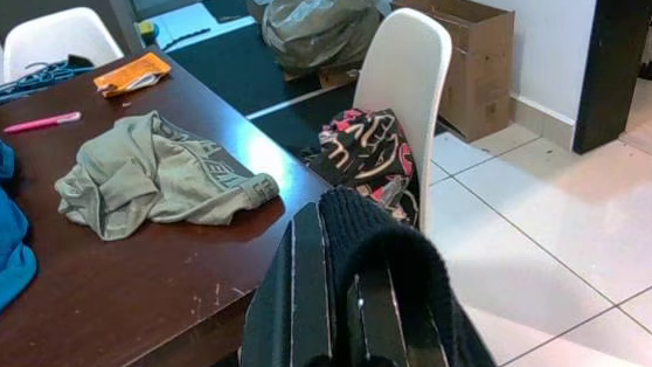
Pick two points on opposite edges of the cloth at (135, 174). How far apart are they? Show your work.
Physical size: about 20.3 cm
Edges: (55, 186), (235, 161)
Apparent size = sqrt((235 - 55)^2 + (186 - 161)^2) = 182 px
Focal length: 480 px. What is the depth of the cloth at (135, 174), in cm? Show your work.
Distance = focal length * physical size / apparent size = 480 * 20.3 / 182 = 53.5 cm
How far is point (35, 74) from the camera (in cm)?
119.4
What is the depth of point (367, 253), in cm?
7.8
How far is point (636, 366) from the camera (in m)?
0.951
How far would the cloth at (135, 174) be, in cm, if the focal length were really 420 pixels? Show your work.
Distance = focal length * physical size / apparent size = 420 * 20.3 / 182 = 46.8 cm
